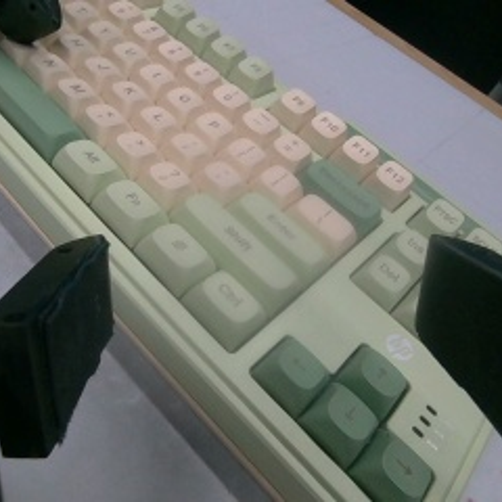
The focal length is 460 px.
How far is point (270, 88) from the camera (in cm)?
22.5
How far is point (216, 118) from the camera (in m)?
0.19
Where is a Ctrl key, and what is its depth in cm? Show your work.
Position in the image: (222, 304)
Opposite edges: (202, 282), (250, 334)
Apparent span = √((250 − 202)² + (334 − 282)²) = 71 px
Physical span ≈ 2.2 cm
Distance from the camera = focal length × physical span ÷ apparent span = 460 × 2.2 ÷ 71 = 14.3 cm
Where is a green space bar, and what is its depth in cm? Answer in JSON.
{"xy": [26, 105], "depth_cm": 16.7}
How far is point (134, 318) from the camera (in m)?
0.14
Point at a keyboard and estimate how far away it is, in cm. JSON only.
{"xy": [139, 130], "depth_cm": 18.2}
